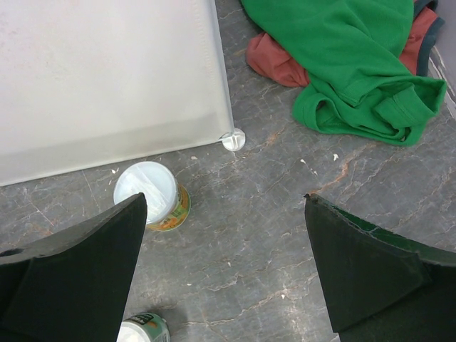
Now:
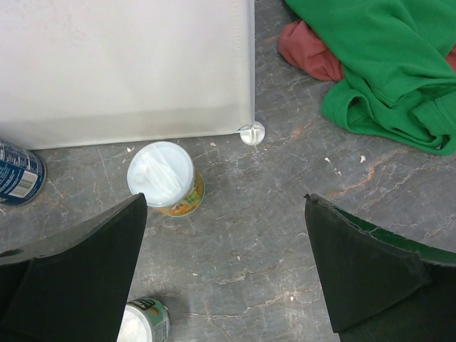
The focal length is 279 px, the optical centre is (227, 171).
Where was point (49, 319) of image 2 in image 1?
on the gripper
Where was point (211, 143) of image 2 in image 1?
[192, 157]
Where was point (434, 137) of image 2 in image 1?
[397, 130]
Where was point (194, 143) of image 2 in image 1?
[176, 159]
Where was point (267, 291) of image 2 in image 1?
[259, 292]
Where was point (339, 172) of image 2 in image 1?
[315, 172]
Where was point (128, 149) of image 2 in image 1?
[113, 171]
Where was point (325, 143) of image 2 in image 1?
[300, 146]
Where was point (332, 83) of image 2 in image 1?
[300, 89]
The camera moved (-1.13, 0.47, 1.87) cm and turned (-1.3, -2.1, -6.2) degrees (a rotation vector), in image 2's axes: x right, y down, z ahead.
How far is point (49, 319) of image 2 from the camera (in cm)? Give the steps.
In image 1: it moves with the camera, so can't triangulate
Depth ≈ 7.2 cm
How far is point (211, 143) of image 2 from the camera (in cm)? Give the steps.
In image 1: (192, 157)
Lens distortion: small
Corrected for the turn = (192, 157) rotated by (1.3, 2.1, 6.2) degrees = (204, 148)
Parallax in x = 204 - 211 = -7 px, too small to triangulate
Depth ≈ 40.2 cm
